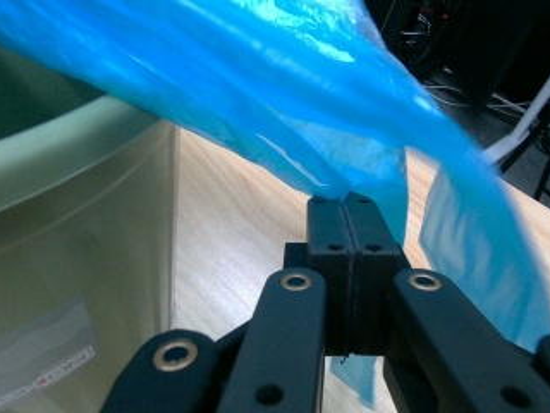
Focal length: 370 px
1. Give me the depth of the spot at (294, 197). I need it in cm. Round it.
36 centimeters.
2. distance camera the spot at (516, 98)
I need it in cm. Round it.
177 centimeters.
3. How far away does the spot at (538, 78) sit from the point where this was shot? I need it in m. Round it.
1.64 meters.
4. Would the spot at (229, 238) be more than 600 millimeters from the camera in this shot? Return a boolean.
False
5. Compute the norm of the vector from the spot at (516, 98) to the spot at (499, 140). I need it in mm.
385 millimeters.
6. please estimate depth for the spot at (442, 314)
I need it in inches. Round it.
2 inches.
